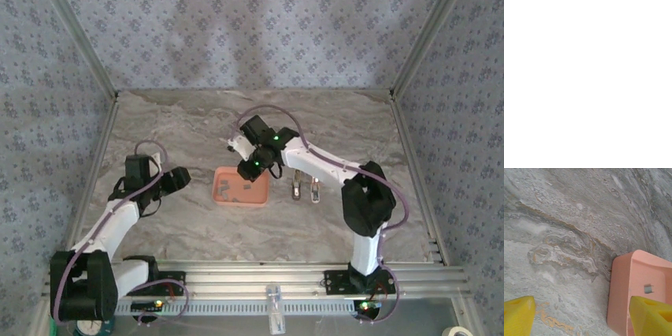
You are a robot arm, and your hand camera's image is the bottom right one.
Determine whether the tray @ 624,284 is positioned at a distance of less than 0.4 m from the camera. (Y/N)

Y

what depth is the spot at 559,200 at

192 mm

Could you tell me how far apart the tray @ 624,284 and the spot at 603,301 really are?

45 mm

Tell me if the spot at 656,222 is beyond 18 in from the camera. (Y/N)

N

